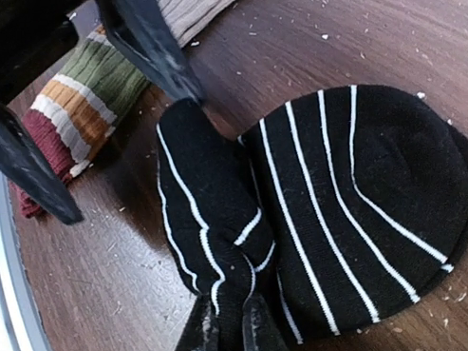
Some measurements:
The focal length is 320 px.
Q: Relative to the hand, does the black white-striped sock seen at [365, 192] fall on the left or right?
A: Confirmed: right.
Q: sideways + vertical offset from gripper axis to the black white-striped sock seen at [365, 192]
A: Move 4.2 centimeters right and 3.2 centimeters up.
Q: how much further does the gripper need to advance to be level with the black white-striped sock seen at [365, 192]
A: Approx. 1.6 centimeters.
